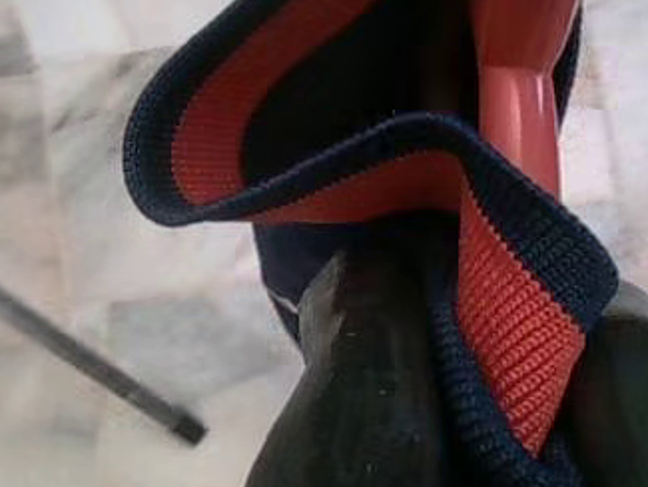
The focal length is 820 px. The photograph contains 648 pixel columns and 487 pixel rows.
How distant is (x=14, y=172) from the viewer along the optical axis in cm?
93.4

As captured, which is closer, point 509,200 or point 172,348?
point 509,200

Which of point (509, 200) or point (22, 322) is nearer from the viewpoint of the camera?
point (509, 200)

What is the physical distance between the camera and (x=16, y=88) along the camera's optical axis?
3.189 ft

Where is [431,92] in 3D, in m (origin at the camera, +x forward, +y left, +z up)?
(0.094, -0.013, 0.018)

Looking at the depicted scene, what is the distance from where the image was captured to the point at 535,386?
6.2cm

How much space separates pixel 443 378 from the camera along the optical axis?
6.2 cm

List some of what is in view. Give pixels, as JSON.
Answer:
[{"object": "red-lined collar", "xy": [353, 136]}]

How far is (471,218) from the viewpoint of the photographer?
66 mm

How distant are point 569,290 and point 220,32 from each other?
4.1 cm

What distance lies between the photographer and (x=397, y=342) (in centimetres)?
6.3

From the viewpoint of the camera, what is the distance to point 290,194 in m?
0.080

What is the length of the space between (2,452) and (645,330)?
871 mm

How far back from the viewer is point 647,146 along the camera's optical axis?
81.0 centimetres

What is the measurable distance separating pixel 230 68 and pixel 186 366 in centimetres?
76.8

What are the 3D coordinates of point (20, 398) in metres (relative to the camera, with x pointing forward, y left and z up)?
(0.852, 0.302, -0.155)

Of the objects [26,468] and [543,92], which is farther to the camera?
[26,468]

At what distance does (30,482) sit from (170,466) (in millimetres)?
143
